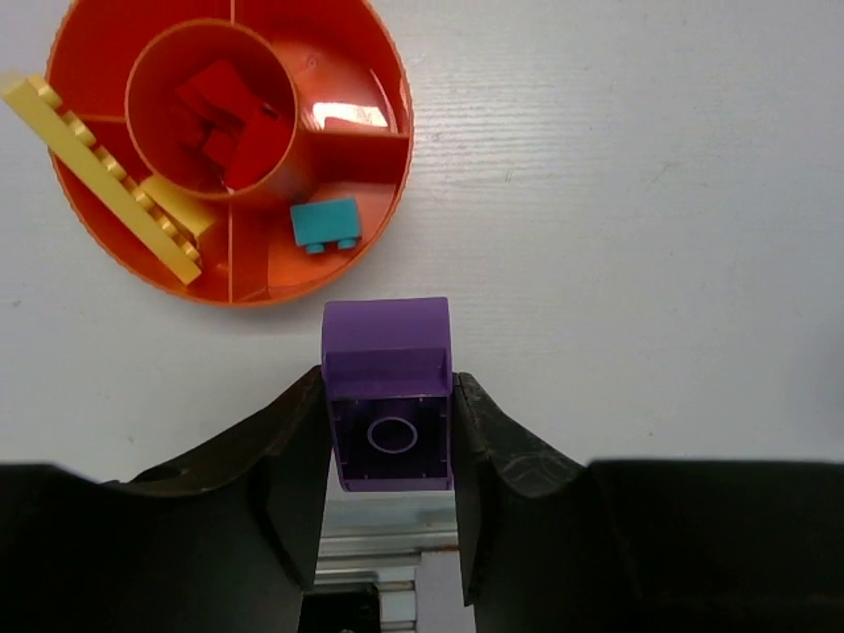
Please tell me whether the purple brick located at (385, 348) or the teal square plastic brick located at (332, 220) is farther from the camera.
=> the teal square plastic brick
Quick one: is the teal square plastic brick located at (332, 220) under 30 mm wide? Return a boolean.
=> true
How much length does the teal square plastic brick located at (332, 220) have?
=> 32 mm
